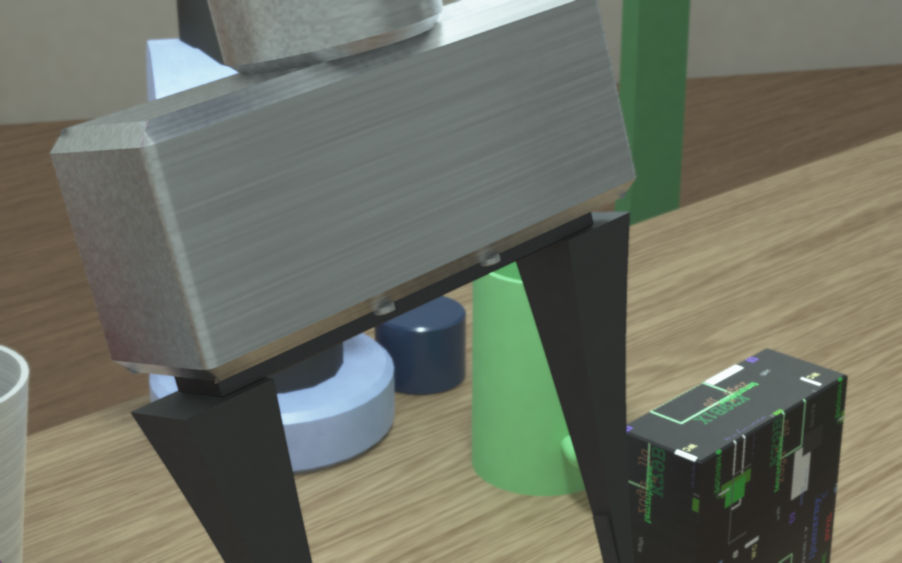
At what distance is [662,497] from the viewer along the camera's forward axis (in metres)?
0.58

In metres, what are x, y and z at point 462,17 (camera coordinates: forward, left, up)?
(0.405, -0.003, 0.061)

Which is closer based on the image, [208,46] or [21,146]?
[208,46]

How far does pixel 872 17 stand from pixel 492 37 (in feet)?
13.19

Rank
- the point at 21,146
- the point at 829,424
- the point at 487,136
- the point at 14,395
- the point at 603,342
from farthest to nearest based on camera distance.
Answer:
1. the point at 21,146
2. the point at 14,395
3. the point at 829,424
4. the point at 603,342
5. the point at 487,136

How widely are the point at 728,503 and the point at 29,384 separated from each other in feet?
7.15

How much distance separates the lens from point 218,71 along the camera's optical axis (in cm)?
84.2

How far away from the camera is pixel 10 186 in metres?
3.47

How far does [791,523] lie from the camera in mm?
623

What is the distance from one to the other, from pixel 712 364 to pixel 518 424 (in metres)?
0.20

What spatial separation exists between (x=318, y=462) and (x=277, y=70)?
52.9cm

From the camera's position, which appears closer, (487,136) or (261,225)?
(261,225)

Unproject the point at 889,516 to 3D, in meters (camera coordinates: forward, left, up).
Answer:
(0.856, -0.215, -0.115)

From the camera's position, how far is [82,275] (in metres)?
3.04

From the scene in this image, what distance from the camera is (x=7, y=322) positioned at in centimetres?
285.1

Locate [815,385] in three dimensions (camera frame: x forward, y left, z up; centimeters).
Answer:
(61.7, -12.9, -3.7)

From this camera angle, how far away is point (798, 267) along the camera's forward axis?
3.793ft

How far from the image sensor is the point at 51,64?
382.3 centimetres

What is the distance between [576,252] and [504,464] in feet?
1.46

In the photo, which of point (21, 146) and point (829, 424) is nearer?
point (829, 424)

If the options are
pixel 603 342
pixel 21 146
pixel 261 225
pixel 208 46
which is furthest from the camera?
pixel 21 146

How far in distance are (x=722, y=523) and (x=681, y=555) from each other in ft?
0.06

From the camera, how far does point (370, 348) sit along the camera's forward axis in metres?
0.95
